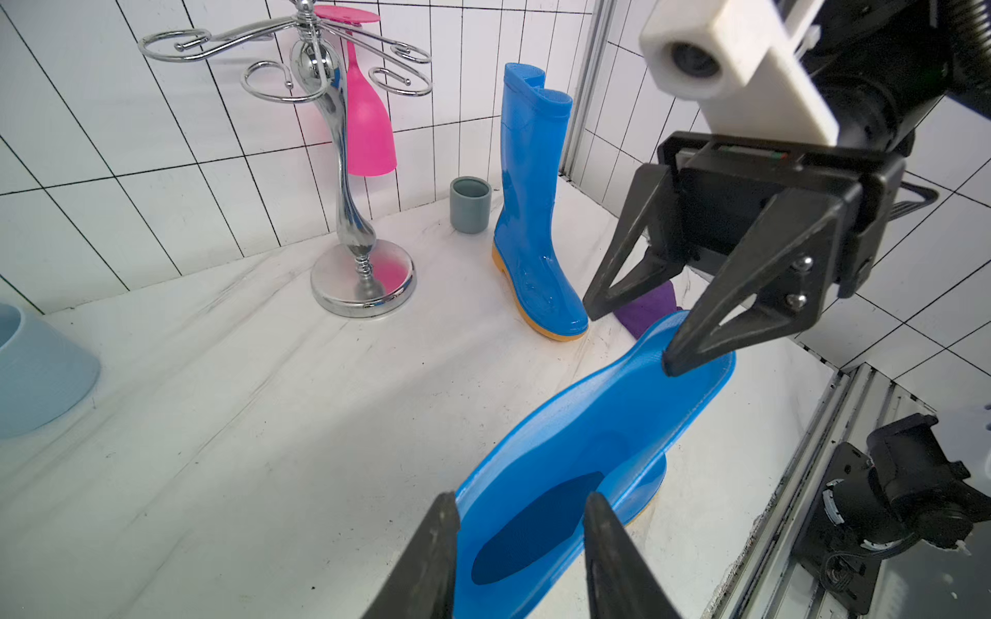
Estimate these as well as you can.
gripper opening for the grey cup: 71 mm
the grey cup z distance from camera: 603 mm
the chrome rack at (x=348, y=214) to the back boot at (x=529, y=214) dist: 234 mm
